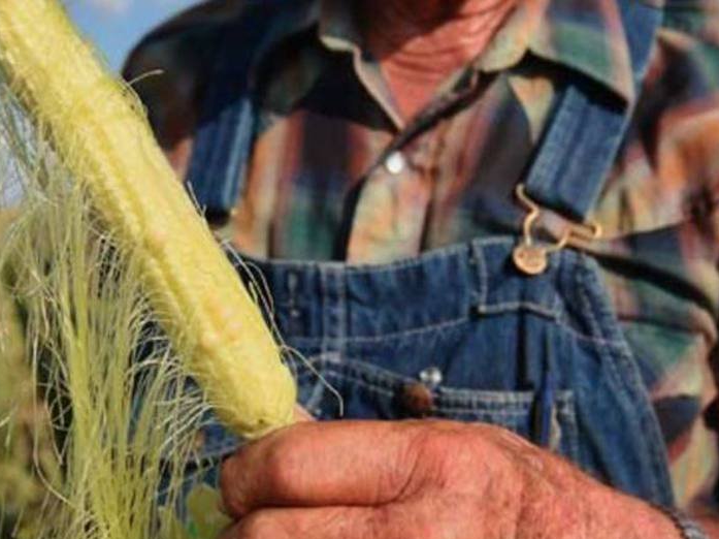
Query: What's the actual width across the brass overall buckle in metres? Just the number.
Result: 0.05
Query: How far into the scene is the overalls pocket at [437, 402], counting from the camera in metres? Just the number.
Result: 1.50
Query: Estimate how far from the lens the brass overall buckle is. Use metres. Just the number.
Result: 1.50
